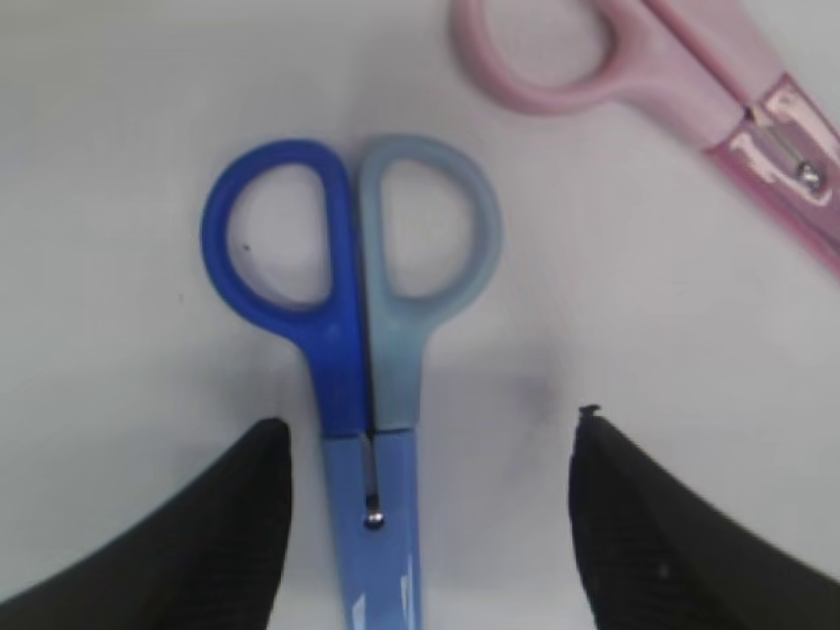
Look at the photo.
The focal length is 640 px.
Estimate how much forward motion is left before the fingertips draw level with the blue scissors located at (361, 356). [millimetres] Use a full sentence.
Depth-wise, along the approach, the blue scissors located at (361, 356) lies in front of the fingers by 7 millimetres.

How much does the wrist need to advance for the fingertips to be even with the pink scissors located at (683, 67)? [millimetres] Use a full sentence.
The gripper's remaining advance to be level with the pink scissors located at (683, 67) is 17 millimetres.

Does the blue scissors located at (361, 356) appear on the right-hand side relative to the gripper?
Nope

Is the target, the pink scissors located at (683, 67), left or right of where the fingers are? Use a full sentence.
From the hand's current position, the pink scissors located at (683, 67) is to the right.

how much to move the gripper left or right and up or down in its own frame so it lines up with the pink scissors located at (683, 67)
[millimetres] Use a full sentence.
In gripper coordinates, pointing the fingers straight at the pink scissors located at (683, 67) calls for a shift of 42 millimetres right and 69 millimetres up.

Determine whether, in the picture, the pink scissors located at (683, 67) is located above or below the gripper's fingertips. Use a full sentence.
In the picture, the pink scissors located at (683, 67) is above the gripper's fingertips.

